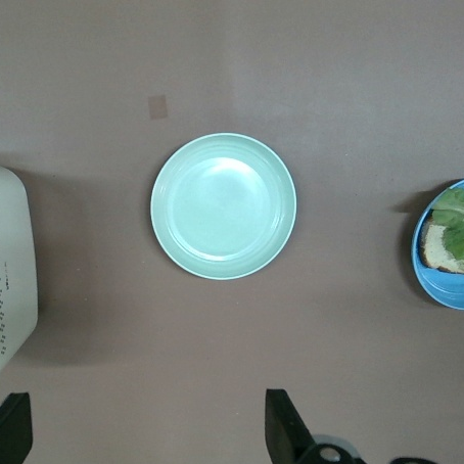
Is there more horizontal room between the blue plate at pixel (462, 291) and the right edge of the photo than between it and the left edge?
No.

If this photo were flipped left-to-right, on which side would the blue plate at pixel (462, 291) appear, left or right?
Left.

